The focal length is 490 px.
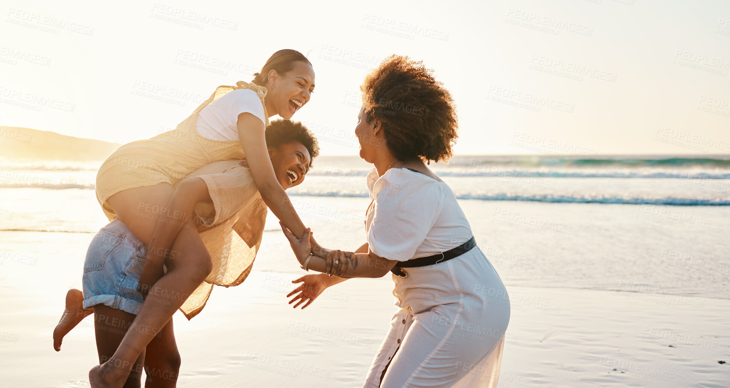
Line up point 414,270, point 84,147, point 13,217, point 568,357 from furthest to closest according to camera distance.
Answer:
point 84,147 > point 13,217 > point 568,357 > point 414,270

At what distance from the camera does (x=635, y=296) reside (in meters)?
5.81

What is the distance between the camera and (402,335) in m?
2.27

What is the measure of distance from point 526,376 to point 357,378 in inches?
51.3

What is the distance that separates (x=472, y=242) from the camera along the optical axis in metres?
2.20

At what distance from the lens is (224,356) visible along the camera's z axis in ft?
13.0

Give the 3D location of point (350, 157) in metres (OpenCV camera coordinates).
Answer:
(-1.30, -3.33, 44.88)

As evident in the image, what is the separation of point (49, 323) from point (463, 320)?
4300mm

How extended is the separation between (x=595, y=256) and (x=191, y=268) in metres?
6.97

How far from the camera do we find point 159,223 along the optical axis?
218cm

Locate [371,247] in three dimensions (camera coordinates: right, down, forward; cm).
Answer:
(3, 23, 205)

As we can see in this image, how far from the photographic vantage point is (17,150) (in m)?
26.1

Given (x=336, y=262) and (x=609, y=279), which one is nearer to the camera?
(x=336, y=262)

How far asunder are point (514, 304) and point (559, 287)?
97 cm

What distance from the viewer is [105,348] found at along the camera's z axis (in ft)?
6.96

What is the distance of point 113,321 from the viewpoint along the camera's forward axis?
214 cm

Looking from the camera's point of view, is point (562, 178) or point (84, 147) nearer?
point (562, 178)

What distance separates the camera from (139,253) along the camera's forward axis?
2240mm

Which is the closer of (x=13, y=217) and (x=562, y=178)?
(x=13, y=217)

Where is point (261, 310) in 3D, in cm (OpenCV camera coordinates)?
(-111, 125, 521)

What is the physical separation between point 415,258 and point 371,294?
391 cm

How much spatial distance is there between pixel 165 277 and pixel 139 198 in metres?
0.42

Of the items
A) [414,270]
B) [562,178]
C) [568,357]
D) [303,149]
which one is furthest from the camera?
[562,178]
